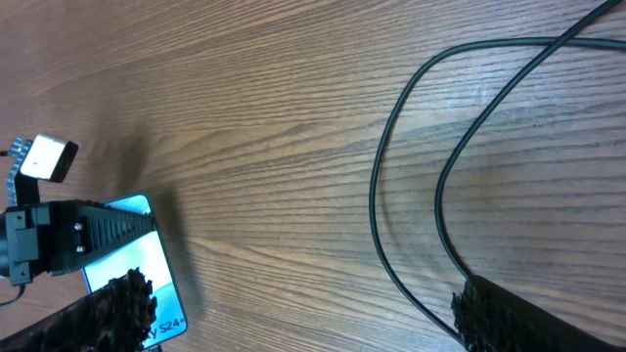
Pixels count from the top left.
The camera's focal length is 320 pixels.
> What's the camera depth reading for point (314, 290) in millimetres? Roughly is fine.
It's roughly 295mm from the lens.
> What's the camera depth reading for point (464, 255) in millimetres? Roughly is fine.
It's roughly 231mm from the lens.
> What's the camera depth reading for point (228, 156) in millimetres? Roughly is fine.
It's roughly 323mm from the lens.
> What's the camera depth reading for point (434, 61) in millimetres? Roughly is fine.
It's roughly 224mm from the lens.
